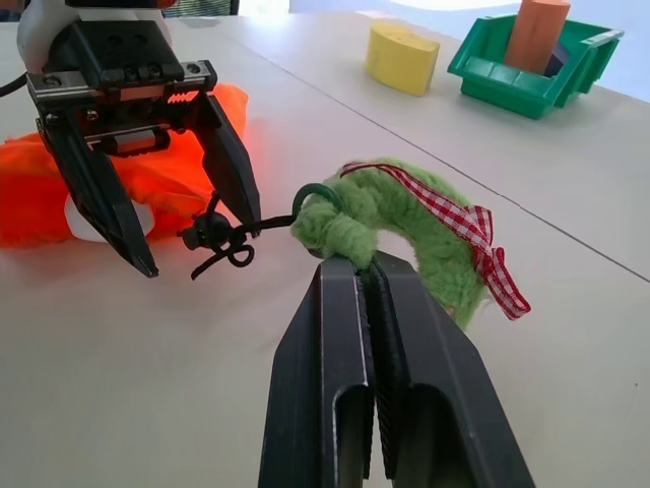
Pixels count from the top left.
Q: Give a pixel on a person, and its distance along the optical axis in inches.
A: I can't answer that: there isn't a person in the photo.
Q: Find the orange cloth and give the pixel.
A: (36, 193)
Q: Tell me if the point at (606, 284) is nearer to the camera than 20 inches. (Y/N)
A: Y
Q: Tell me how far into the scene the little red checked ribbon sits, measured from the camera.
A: Estimated at 4.3 inches.
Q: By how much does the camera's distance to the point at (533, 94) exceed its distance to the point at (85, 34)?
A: Roughly 10.1 inches.
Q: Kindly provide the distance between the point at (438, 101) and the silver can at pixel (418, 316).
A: I can't find the silver can in this picture.
